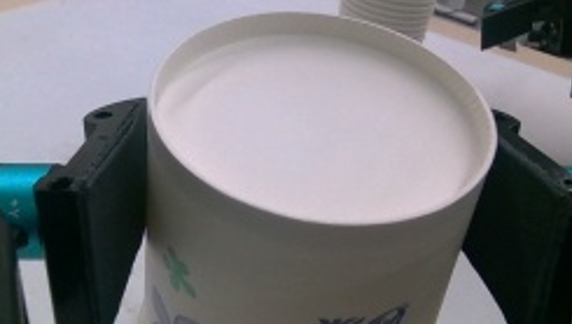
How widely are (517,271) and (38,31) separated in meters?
0.433

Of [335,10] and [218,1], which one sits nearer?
[218,1]

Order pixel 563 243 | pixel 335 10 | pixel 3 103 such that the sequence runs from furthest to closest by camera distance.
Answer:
pixel 335 10
pixel 3 103
pixel 563 243

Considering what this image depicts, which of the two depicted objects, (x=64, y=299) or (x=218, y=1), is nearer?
(x=64, y=299)

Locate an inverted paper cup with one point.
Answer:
(314, 236)

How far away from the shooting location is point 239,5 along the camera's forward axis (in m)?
0.545

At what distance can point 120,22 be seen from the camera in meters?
0.455

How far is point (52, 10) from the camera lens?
0.452 m

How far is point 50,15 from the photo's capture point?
445 millimetres

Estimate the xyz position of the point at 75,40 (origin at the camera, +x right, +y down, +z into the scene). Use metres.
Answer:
(-0.178, -0.103, 0.412)

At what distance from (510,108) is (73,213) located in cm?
44.8

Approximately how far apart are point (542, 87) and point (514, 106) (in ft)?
0.241

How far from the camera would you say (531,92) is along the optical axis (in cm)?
49.2

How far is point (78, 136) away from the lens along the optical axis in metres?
0.309

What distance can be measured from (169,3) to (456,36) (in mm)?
328

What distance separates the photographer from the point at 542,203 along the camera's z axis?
2.96 inches

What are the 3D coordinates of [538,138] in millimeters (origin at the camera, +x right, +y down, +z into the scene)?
(201, -19, 419)

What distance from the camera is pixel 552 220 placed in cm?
7.3
